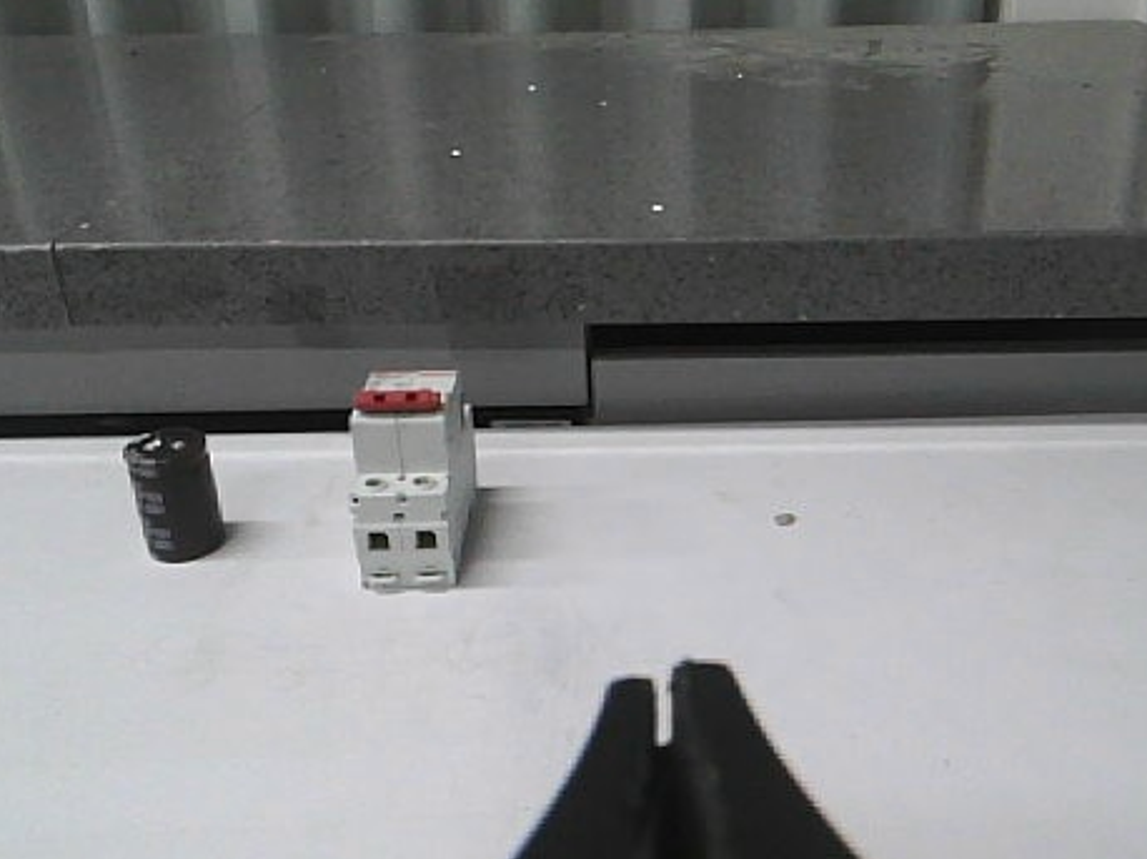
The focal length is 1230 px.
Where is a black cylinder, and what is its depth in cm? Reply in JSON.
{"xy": [169, 459], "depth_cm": 47.3}
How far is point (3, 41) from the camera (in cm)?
100.1
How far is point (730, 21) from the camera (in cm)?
103.0
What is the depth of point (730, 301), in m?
0.55
